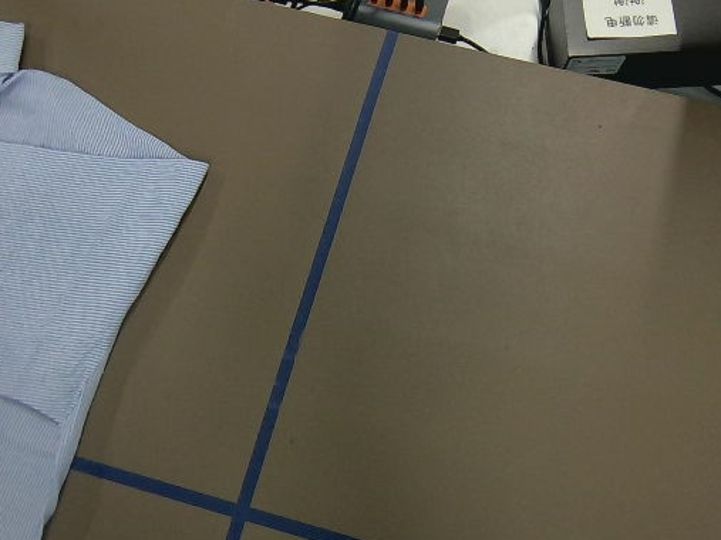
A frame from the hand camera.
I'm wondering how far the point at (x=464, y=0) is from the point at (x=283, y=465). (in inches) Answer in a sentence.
The point at (x=283, y=465) and the point at (x=464, y=0) sit about 19.3 inches from each other.

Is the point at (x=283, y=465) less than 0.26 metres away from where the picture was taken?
No.

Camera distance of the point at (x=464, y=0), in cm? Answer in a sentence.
The range from the camera to the point at (x=464, y=0) is 67.4 centimetres.

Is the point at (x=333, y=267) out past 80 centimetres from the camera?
No.

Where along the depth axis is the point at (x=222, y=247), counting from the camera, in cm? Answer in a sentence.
From where the picture was taken, the point at (x=222, y=247) is about 52.1 centimetres away.

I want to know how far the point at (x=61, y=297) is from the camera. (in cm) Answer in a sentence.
The camera is separated from the point at (x=61, y=297) by 51.7 centimetres.

